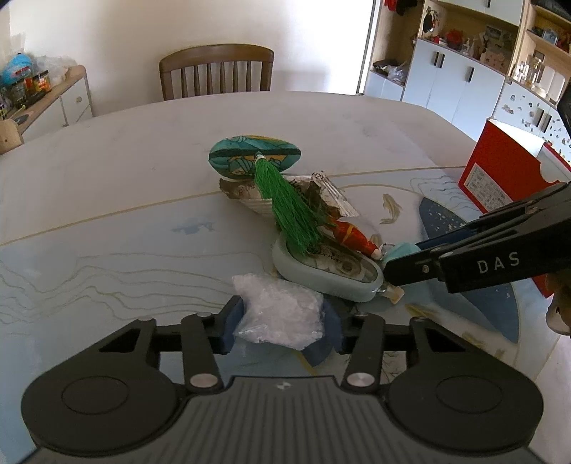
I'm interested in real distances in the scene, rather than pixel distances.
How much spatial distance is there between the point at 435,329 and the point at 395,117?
19.61 inches

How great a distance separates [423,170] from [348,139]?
0.12 meters

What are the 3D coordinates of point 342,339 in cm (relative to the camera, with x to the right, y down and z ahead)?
(2.2, 3.9, 9.7)

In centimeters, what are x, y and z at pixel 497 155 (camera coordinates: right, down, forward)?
(26.1, -10.1, 23.7)

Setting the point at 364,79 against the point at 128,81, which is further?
the point at 364,79

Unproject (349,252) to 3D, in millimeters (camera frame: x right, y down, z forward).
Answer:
(46, 10, 187)

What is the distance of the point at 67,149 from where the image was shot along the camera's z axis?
0.30 meters

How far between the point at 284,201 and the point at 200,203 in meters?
0.10

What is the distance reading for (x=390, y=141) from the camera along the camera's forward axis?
37.5cm

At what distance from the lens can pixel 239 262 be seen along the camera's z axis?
19.8cm

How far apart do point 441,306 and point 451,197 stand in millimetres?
176

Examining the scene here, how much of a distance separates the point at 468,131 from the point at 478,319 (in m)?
2.23

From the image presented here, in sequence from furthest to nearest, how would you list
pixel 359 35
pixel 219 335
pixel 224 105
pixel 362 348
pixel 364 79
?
1. pixel 364 79
2. pixel 359 35
3. pixel 224 105
4. pixel 219 335
5. pixel 362 348

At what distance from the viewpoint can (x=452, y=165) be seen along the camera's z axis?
1.164 ft

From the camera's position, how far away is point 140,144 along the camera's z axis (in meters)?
0.31

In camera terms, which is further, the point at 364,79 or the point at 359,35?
the point at 364,79

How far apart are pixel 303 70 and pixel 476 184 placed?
1077 millimetres

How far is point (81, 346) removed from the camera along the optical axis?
0.13 m

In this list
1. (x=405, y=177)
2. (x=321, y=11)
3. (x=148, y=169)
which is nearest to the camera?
(x=148, y=169)

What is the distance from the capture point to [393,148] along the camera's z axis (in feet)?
1.17

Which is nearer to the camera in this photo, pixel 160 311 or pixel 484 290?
pixel 160 311

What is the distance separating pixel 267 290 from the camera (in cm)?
16.0

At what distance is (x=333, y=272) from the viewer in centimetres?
17.5
